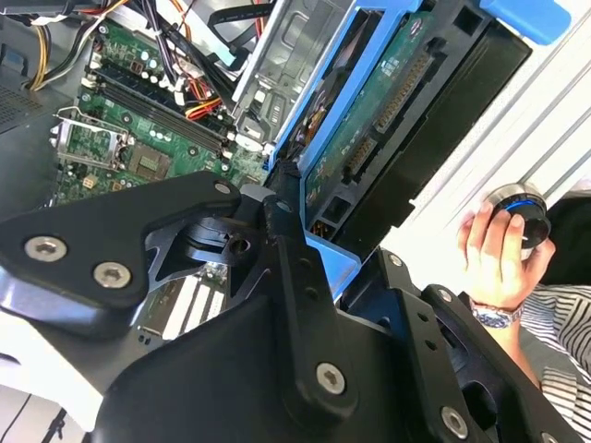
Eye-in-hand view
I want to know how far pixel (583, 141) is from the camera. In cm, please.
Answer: Approximately 40.5cm.
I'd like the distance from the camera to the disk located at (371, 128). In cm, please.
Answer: Approximately 11.6cm.
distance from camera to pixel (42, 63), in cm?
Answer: Approximately 34.0cm.
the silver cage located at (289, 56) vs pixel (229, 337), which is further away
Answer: The silver cage located at (289, 56).
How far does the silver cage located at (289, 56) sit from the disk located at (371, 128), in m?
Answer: Approximately 0.137m.
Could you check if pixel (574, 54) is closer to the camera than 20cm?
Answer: No.
